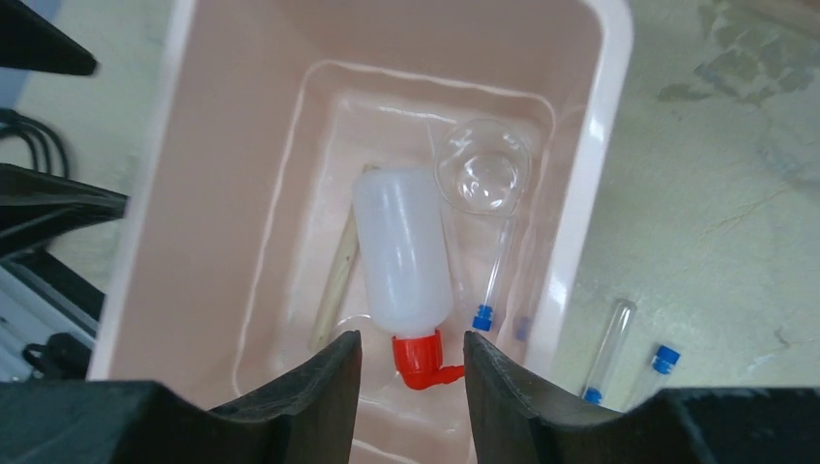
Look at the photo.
Prompt: Would moving right or moving left take the gripper away from the wooden stick @ (348,242)?
Response: right

Prompt: Relative to the wooden stick @ (348,242), how far left/right, up/down and forward/back is the white squeeze bottle @ (396,213), using the camera's directions? Measure in cm. Positive means right and down and forward.
Response: (+4.0, -1.9, -5.4)

